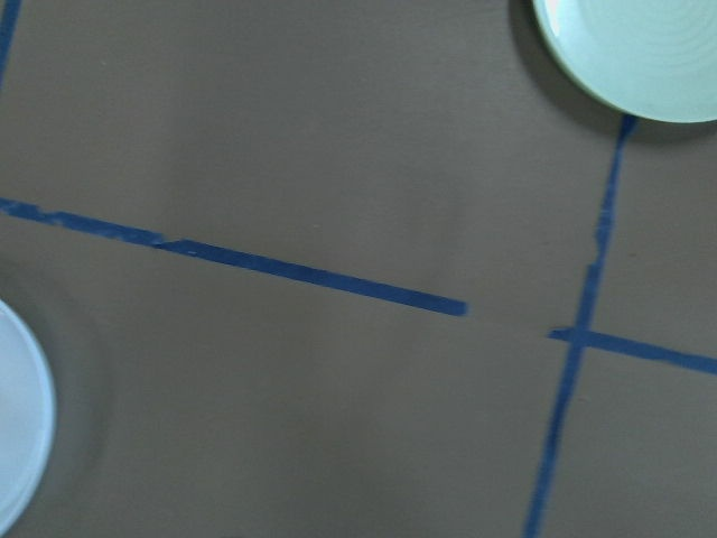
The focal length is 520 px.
> What's the distance to the spot at pixel (x=319, y=480) from the camera position?
(A) 571 millimeters (B) 182 millimeters (C) 322 millimeters
C
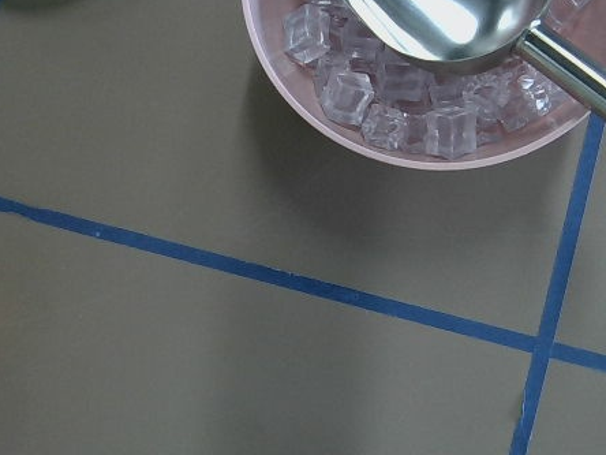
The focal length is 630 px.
> What's the distance to the spot at pixel (x=40, y=234) from the camera position?
(A) 143 millimeters (B) 246 millimeters (C) 424 millimeters (D) 83 millimeters
C
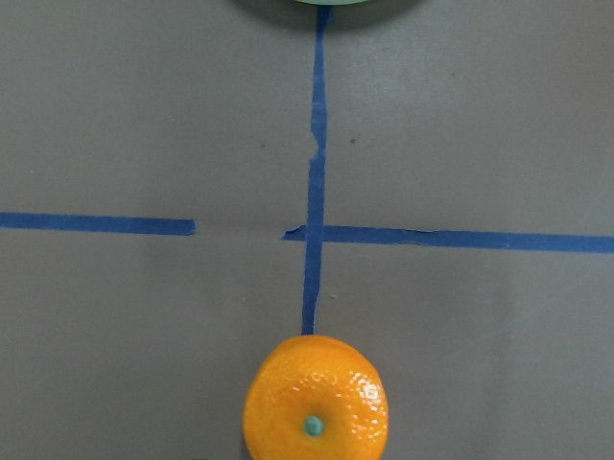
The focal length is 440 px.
> What's the distance to the spot at pixel (x=251, y=154) from the camera position?
(A) 272 millimeters (B) 130 millimeters (C) 567 millimeters
A
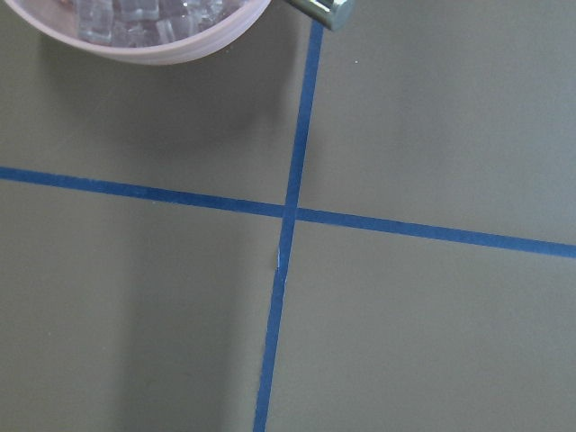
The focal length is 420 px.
> What's the distance to the spot at pixel (x=509, y=169) from the camera position?
(A) 191 millimeters (B) 111 millimeters (C) 329 millimeters
C
